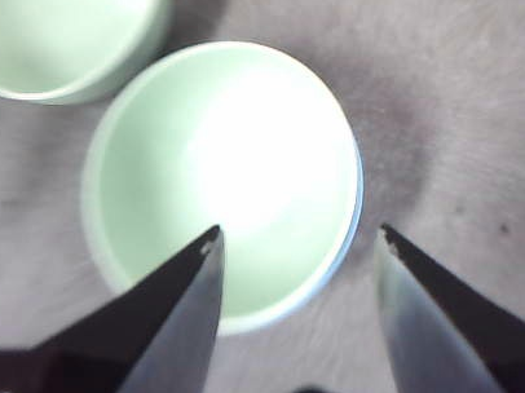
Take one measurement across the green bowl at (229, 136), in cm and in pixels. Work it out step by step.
True size ≈ 14.2 cm
Edges: (97, 131), (353, 233)
Size in pixels = √((353 − 97)² + (233 − 131)²) = 276 px
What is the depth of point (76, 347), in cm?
7.9
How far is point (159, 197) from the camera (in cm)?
32.5
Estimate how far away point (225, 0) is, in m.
0.385
